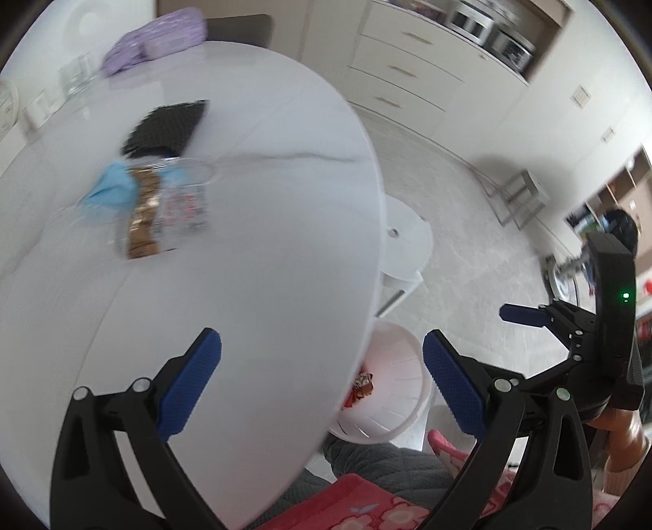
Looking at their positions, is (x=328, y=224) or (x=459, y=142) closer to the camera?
(x=328, y=224)

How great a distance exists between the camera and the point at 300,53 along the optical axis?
1429mm

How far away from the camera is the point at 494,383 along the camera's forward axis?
0.063 meters

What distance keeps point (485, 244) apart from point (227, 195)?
1650mm

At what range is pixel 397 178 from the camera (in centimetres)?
145.2

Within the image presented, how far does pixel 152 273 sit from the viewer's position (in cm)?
21.0

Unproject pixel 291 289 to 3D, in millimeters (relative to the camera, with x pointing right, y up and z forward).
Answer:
(-28, -23, 236)

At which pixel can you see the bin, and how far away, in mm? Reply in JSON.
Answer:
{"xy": [401, 391], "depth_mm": 503}

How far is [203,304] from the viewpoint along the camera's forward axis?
0.212 metres

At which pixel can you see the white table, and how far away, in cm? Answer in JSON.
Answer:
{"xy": [265, 253], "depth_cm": 24.6}

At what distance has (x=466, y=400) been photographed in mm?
67

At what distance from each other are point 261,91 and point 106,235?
35.7cm

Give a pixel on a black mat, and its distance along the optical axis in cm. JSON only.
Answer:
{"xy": [167, 128], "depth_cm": 26.5}

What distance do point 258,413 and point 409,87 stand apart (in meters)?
2.001

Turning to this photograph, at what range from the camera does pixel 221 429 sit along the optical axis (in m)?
0.169

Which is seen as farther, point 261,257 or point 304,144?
point 304,144

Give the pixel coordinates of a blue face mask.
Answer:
[109,186]

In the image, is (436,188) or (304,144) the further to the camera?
(436,188)

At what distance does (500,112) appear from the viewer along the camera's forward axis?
1211 mm

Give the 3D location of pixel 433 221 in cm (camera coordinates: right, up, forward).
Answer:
(65.9, 25.7, 136.2)

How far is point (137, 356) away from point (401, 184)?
60.52 inches

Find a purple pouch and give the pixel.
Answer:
(155, 36)
